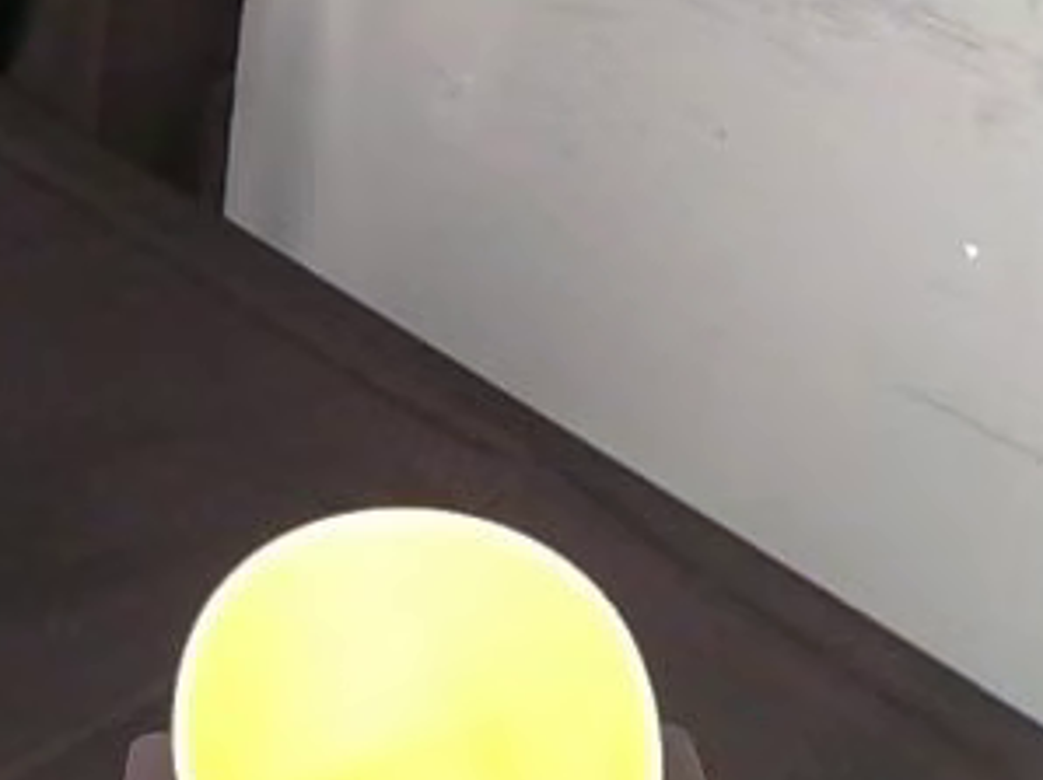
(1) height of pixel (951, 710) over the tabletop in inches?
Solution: 0.0 inches.
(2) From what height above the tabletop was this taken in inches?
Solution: 12.9 inches.
